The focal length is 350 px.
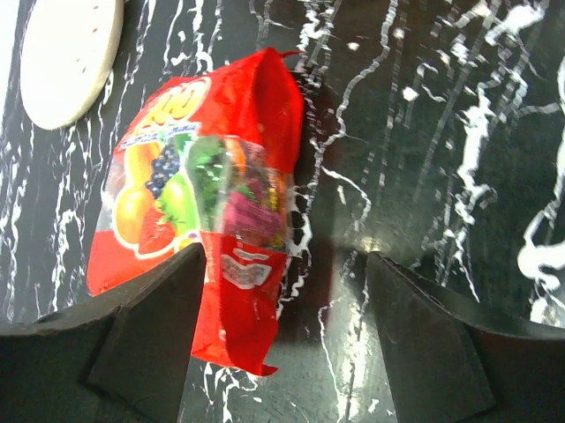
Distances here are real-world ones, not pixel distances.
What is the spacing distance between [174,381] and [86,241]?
29.3 centimetres

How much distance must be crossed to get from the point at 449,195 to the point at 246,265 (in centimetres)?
10.7

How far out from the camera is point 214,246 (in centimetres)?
16.8

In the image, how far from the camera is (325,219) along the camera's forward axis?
20.4 centimetres

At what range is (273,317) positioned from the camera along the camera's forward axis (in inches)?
7.78

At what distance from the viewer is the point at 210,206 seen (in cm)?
17.3

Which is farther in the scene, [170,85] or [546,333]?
[170,85]

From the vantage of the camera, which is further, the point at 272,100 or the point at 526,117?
the point at 272,100

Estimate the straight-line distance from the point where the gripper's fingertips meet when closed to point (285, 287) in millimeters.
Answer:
71

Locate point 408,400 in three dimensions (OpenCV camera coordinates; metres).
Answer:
(0.036, 0.054, 0.100)

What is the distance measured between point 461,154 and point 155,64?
0.892ft

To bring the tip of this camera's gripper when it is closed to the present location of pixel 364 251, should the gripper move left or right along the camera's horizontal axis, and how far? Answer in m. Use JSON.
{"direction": "right", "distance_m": 0.045}

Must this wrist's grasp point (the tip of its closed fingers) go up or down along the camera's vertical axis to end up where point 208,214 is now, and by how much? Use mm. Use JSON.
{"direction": "up", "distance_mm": 20}

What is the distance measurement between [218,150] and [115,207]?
0.287ft

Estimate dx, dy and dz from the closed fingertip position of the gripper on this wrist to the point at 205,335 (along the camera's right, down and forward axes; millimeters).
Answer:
(-38, 40, 20)

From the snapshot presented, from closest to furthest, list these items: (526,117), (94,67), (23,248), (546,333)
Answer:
(546,333) → (526,117) → (94,67) → (23,248)

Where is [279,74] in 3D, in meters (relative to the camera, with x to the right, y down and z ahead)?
(-0.004, -0.080, 0.196)

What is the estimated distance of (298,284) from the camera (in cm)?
21.0

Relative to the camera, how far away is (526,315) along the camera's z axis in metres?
0.147

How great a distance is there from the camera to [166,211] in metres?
0.194

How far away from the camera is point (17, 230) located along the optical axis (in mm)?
450

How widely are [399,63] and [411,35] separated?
0.62 inches

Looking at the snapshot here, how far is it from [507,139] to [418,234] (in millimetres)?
59

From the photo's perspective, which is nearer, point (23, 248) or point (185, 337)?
point (185, 337)

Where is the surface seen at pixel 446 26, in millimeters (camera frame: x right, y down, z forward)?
(82, -97, 176)

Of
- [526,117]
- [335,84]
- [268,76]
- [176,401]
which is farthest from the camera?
[335,84]

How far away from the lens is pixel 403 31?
188 mm
